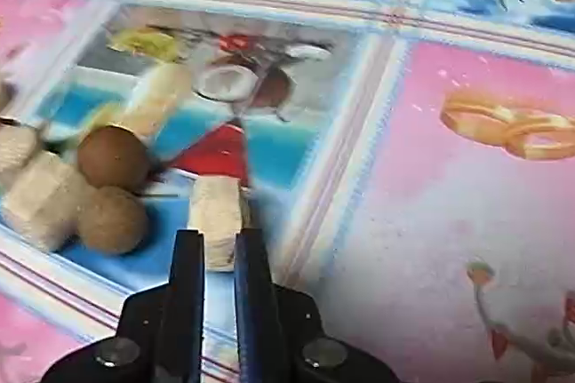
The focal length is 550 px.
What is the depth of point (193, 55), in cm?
22.9
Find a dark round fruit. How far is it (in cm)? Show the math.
Pixel: (113, 155)
Edge pixels: (77, 153), (149, 161)
Apparent size = √((149 − 77)² + (161 − 153)²) = 72 px
True size ≈ 2.4 cm
Depth = focal length × true size ÷ apparent size = 550 × 2.4 ÷ 72 = 18.3 cm
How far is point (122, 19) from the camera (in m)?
0.260
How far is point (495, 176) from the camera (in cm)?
15.6
